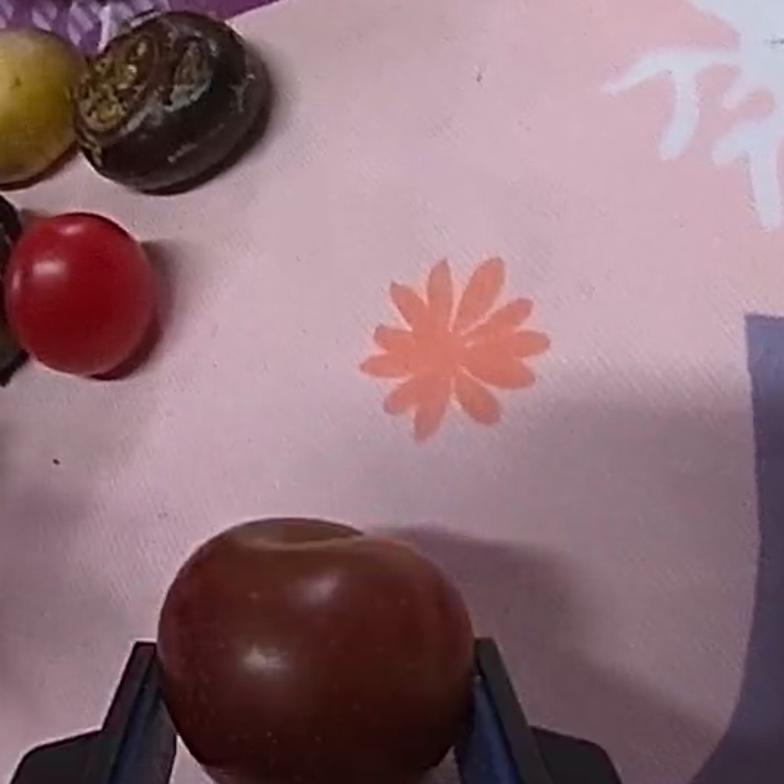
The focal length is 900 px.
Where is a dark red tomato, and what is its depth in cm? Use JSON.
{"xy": [81, 298], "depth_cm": 15.8}
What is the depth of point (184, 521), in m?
0.162
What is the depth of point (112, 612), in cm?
16.2
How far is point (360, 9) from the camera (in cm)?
18.3
